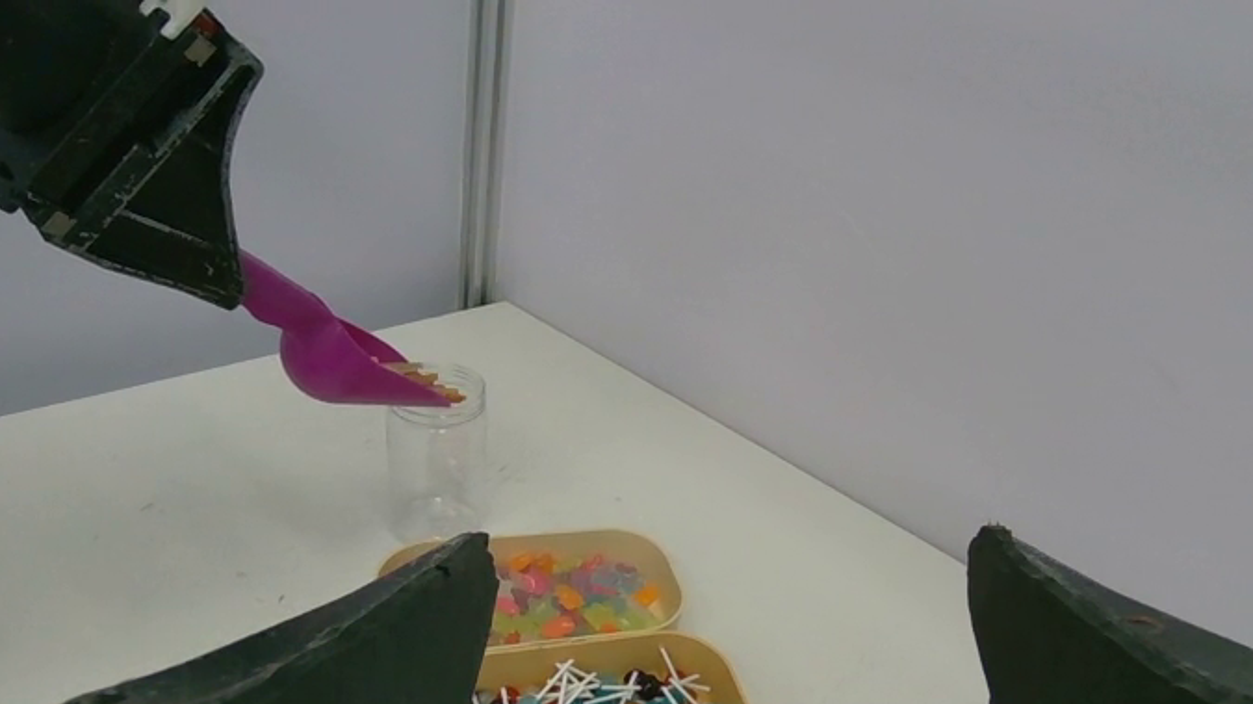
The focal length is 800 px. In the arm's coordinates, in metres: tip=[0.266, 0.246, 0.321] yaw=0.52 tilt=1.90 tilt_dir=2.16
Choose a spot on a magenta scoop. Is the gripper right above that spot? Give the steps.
Magenta scoop: at (338, 357)
Going straight down, the gripper lands: below the picture
Offset right in the picture ≈ -0.189 m
Offset up in the picture ≈ 0.270 m
Picture right, in the arm's axes = (cos(yaw), sin(yaw)) = (cos(0.52), sin(0.52)) = (0.868, 0.497)
Picture up, in the arm's axes = (-sin(yaw), cos(yaw)) = (-0.497, 0.868)
Move = offset right · picture right + offset up · picture up = -0.189 · (0.868, 0.497) + 0.270 · (-0.497, 0.868) = (-0.298, 0.140) m
Goal = tip + move = (0.266, 0.246) + (-0.298, 0.140) = (-0.032, 0.386) m
Length of the move = √((-0.298)² + 0.140²) = 0.329 m
Lined up (within 0.02 m)? 0.329 ≥ 0.02, so no
